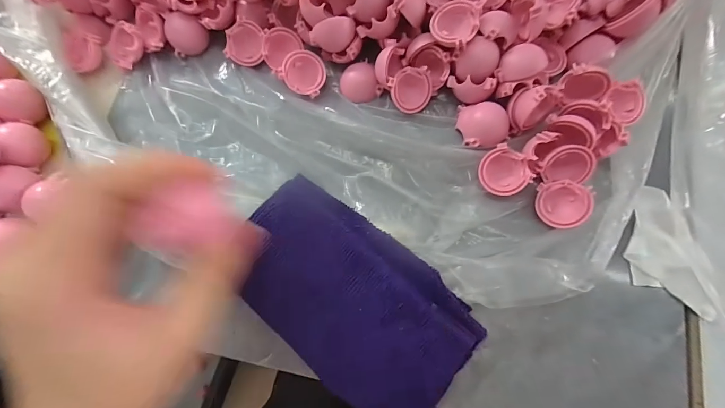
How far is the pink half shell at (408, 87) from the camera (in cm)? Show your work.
Opposite edges: (411, 66), (411, 113)
True span ~ 3.3 cm
Apparent span = 113 - 66 = 47 px
Focal length ~ 320 px
Distance = focal length * true span / apparent span = 320 * 3.3 / 47 = 22.5 cm
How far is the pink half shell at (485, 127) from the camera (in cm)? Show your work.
Opposite edges: (455, 126), (509, 126)
True span ~ 3.7 cm
Apparent span = 509 - 455 = 54 px
Distance = focal length * true span / apparent span = 320 * 3.7 / 54 = 21.9 cm
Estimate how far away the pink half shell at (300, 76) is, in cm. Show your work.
Opposite edges: (303, 49), (303, 95)
True span ~ 3.3 cm
Apparent span = 95 - 49 = 46 px
Distance = focal length * true span / apparent span = 320 * 3.3 / 46 = 23.0 cm
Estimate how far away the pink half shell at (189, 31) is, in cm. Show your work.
Opposite edges: (164, 33), (208, 33)
True span ~ 3.3 cm
Apparent span = 208 - 164 = 44 px
Distance = focal length * true span / apparent span = 320 * 3.3 / 44 = 24.0 cm
